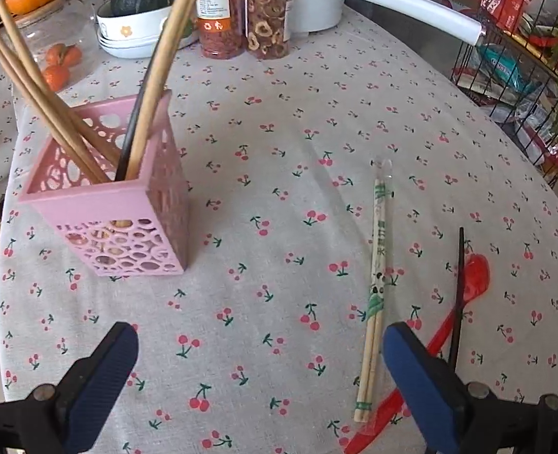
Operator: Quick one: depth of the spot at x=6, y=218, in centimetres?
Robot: Around 21.6 cm.
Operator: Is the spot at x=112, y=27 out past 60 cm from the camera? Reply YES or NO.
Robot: NO.
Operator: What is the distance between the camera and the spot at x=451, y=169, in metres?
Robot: Around 0.279 m.
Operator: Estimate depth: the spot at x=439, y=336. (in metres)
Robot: Around 0.190 m.
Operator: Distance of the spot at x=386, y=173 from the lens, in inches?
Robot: Around 10.5 in.
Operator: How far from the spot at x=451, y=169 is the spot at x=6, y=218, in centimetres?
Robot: Around 44.5 cm.
